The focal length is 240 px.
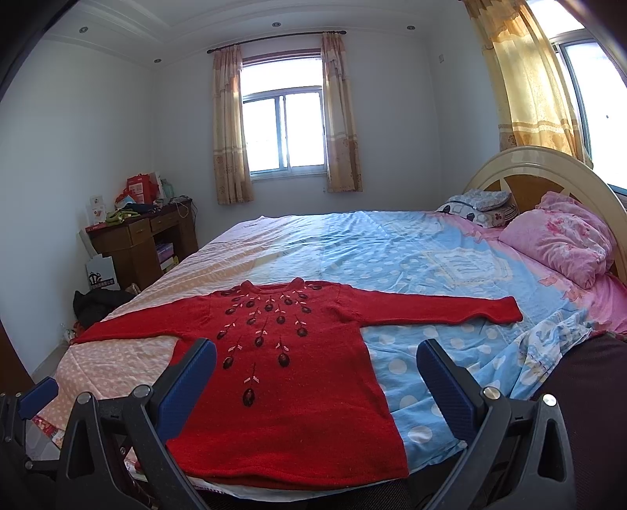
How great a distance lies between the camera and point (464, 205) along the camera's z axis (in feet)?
4.43

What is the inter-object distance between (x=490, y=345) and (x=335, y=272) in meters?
0.47

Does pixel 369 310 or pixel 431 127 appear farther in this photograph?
pixel 431 127

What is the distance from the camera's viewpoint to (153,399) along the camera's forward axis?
0.207 ft

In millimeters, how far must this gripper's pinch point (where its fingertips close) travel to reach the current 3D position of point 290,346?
301

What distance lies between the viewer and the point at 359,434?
0.25 metres

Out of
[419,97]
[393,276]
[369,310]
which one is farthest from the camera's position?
[419,97]

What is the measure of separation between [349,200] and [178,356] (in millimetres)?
2208

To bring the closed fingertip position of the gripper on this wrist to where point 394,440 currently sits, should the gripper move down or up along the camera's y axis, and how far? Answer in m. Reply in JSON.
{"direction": "down", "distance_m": 0.172}

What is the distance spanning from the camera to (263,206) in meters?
2.39

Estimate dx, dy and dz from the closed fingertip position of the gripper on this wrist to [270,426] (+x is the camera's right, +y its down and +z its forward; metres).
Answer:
(-0.060, 0.168, 0.137)

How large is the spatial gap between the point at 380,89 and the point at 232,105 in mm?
1494

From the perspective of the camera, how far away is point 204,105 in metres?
1.96

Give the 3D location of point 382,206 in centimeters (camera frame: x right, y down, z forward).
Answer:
(67.4, -65.0, 231.8)

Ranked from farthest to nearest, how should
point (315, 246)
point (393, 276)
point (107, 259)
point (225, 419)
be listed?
point (107, 259) > point (315, 246) > point (393, 276) > point (225, 419)

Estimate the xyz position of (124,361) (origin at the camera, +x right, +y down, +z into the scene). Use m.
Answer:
(-0.386, 0.184, 0.345)

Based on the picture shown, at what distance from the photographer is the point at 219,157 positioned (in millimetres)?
2113

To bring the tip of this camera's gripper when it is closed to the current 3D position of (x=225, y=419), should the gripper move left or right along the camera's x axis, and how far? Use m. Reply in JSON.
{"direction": "left", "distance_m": 0.127}

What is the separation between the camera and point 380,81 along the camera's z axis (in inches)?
71.97

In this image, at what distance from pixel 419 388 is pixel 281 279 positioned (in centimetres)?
48.4

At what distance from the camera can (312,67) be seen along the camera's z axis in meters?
1.86

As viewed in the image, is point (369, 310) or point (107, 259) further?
point (107, 259)

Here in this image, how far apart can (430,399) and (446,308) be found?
0.25m

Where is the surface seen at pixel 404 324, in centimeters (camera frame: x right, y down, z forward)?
(17.4, 10.6, 44.4)

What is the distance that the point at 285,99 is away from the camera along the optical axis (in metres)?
2.03

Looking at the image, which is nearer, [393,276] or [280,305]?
[280,305]

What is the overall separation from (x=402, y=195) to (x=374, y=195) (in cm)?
30.2
